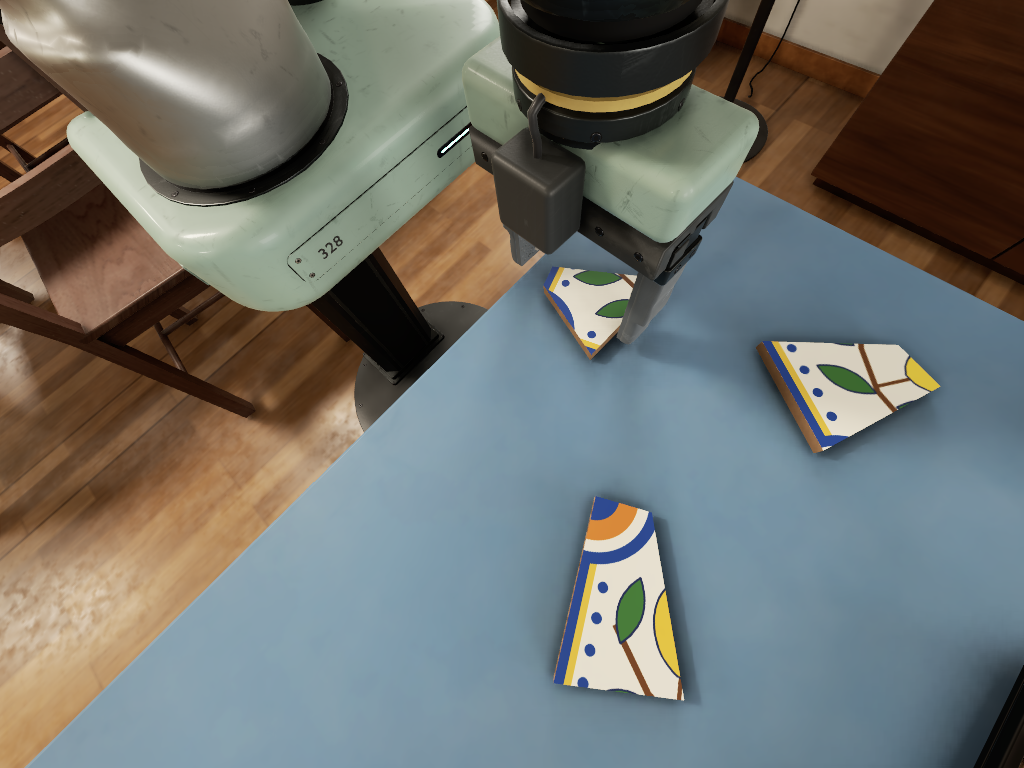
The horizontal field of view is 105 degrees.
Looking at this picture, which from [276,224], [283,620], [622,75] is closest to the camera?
[622,75]

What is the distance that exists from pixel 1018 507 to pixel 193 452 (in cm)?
156.2

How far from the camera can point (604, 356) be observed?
10.38 inches

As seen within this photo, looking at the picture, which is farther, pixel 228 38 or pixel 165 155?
pixel 165 155

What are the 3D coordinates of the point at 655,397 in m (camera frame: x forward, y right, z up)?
(0.251, 0.091, -0.009)

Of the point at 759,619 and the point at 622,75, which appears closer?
the point at 622,75

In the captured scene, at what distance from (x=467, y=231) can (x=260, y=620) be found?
1295 mm

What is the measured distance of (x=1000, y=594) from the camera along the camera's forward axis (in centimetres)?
19.8

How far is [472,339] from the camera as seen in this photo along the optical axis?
0.279 m

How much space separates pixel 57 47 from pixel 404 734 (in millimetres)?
387

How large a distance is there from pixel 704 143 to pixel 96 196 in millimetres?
1357

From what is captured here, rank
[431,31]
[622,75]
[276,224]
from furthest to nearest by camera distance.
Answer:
[431,31] > [276,224] > [622,75]

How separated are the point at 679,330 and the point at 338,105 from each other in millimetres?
296

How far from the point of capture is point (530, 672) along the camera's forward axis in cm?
20.8

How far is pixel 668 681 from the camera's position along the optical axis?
0.193m

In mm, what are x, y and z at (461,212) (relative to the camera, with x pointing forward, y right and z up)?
(1378, -176, 597)

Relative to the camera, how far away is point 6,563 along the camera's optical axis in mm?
1126

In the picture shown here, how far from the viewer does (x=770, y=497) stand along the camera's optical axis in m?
0.224

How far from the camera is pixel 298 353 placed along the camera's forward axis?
1256mm

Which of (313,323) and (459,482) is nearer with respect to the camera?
(459,482)

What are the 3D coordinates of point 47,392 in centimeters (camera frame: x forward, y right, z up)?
(131.2, -154.0, -2.8)

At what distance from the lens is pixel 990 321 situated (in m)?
0.244
